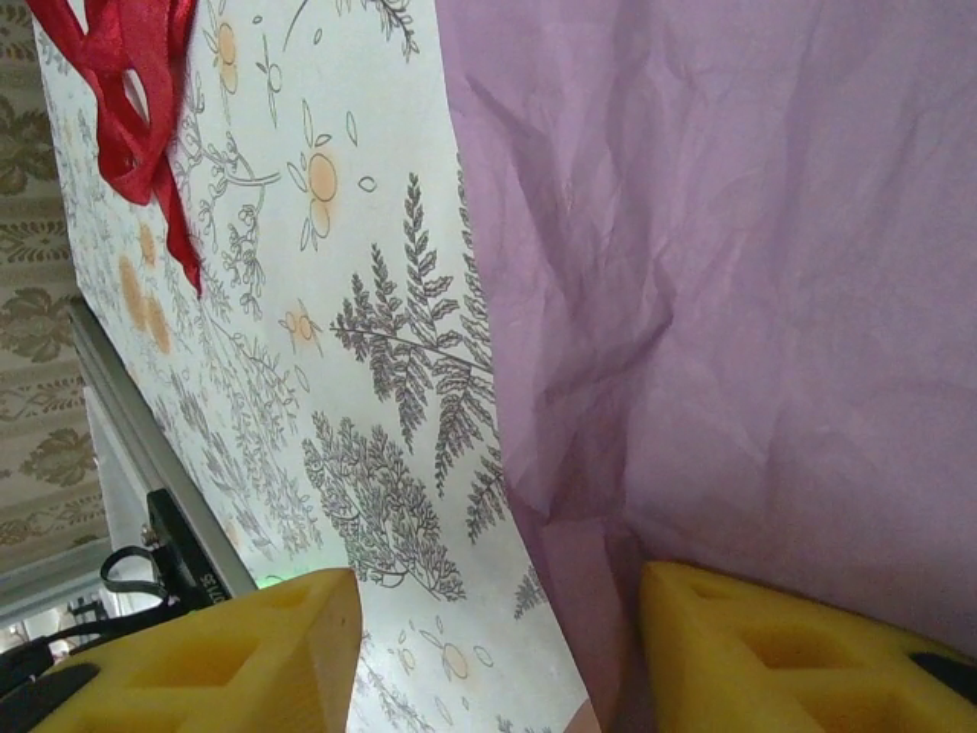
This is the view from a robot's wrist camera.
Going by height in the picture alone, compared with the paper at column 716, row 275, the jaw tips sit lower.
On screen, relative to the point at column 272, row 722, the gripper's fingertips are higher.
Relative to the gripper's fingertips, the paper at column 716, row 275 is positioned 2.6 cm to the right, 5.1 cm up and 0.2 cm forward.
